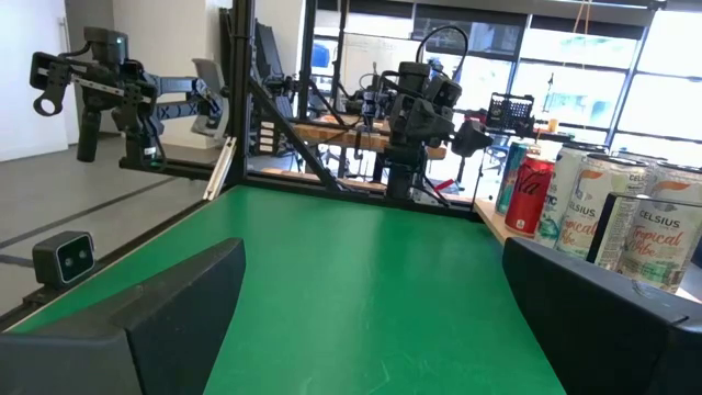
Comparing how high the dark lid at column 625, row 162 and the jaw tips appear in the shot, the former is higher.
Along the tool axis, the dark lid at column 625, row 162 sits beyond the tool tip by 31.1 centimeters.
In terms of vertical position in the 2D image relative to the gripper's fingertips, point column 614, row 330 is further down.
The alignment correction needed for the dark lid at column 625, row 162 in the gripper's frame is 31.6 centimeters to the right and 5.3 centimeters down.
